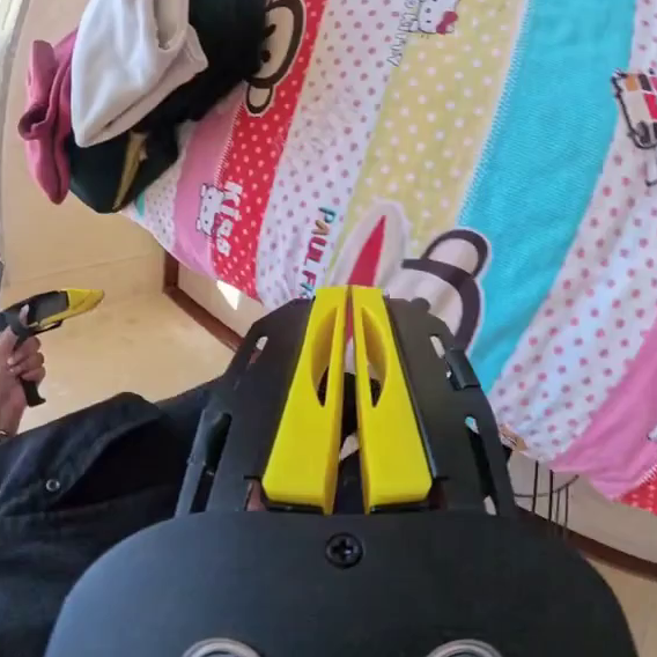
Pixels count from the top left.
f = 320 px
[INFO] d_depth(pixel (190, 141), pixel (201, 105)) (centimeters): 3.9
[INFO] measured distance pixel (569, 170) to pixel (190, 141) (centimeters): 34.3
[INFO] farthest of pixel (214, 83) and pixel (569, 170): pixel (214, 83)
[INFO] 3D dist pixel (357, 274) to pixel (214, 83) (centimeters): 22.3
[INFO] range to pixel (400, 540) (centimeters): 4.8
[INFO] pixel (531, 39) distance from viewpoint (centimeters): 11.9
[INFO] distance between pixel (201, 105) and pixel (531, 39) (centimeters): 28.3
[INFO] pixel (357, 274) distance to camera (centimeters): 22.6
